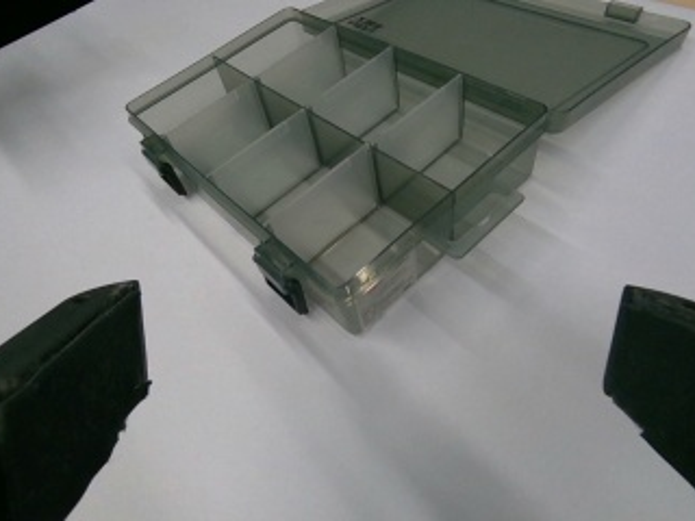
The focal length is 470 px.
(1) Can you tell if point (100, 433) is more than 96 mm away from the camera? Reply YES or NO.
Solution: NO.
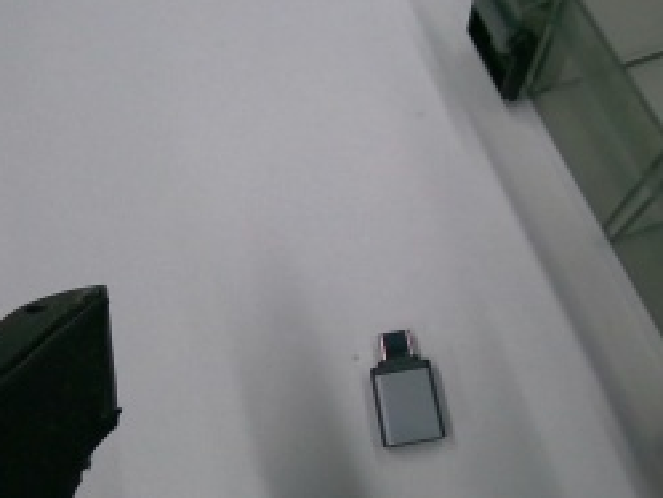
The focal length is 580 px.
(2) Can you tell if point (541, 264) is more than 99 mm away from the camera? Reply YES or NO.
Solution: YES.
